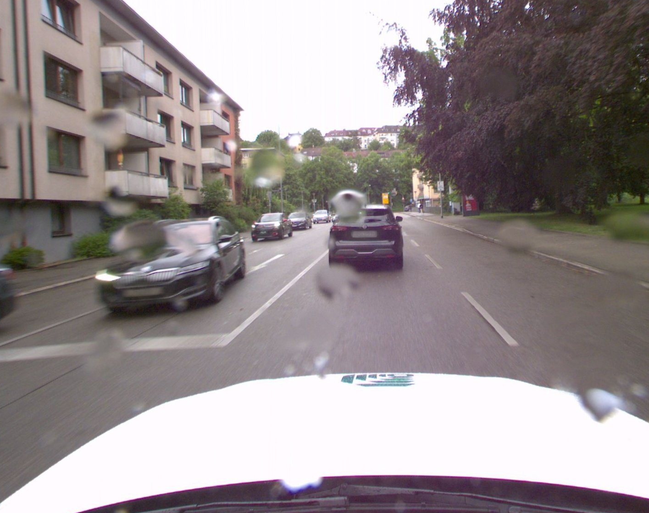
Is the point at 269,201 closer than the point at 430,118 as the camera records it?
No

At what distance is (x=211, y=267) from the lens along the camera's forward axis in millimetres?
8053

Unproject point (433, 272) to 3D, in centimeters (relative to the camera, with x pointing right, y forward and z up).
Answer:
(251, 998, -35)

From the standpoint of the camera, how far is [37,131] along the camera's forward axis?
1656cm

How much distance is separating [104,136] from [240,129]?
75.7ft

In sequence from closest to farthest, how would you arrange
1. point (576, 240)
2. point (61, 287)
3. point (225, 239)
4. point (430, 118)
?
point (225, 239) < point (61, 287) < point (576, 240) < point (430, 118)

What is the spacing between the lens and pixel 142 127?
22.2 metres

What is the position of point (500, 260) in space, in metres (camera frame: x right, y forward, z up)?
(4.82, 11.71, -0.11)

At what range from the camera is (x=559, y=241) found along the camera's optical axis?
47.6 feet

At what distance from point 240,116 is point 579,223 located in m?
33.3

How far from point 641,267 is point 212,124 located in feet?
98.6

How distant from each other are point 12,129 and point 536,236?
740 inches

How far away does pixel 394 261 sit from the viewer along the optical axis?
32.9ft

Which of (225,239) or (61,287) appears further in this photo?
(61,287)

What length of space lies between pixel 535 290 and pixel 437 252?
21.6 feet

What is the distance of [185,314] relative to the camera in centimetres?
725

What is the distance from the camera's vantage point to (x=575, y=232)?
1656 cm

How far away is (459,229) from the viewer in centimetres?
2515

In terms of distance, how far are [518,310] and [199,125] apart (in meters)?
30.8

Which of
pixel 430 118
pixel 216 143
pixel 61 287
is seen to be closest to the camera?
pixel 61 287

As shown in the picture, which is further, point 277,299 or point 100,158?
point 100,158

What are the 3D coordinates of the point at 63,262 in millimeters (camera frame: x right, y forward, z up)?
(-9335, 17484, -106)

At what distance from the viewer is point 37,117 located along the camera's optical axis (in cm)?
1649
